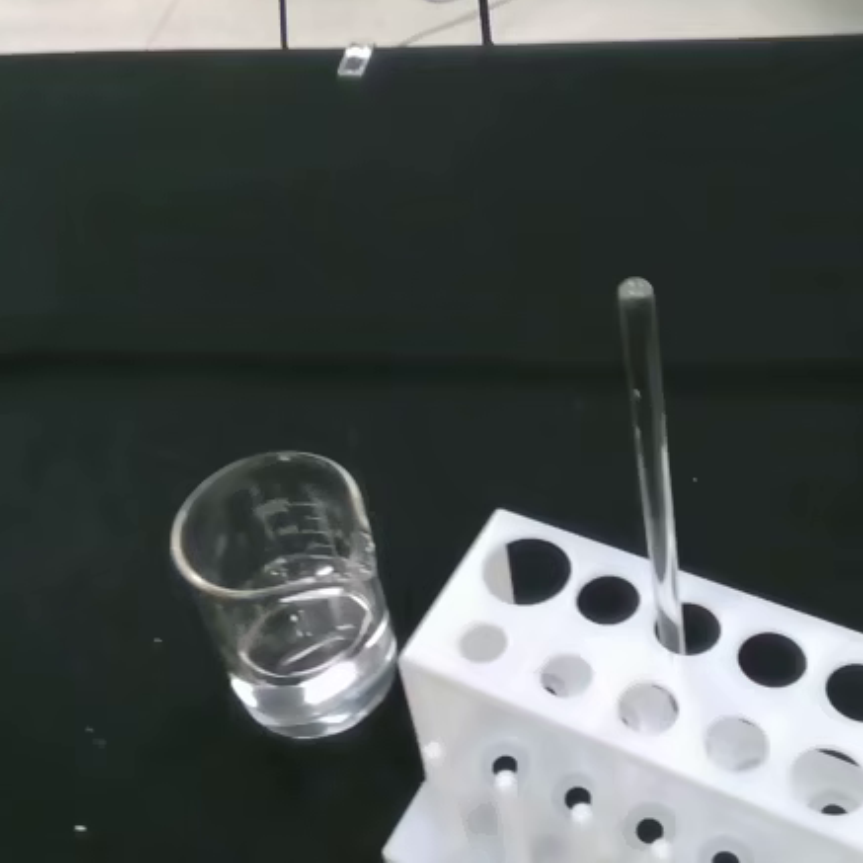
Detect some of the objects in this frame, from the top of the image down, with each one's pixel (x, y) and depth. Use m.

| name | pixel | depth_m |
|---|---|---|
| glass stirring rod | [636, 299] | 0.271 |
| clear glass beaker | [275, 551] | 0.480 |

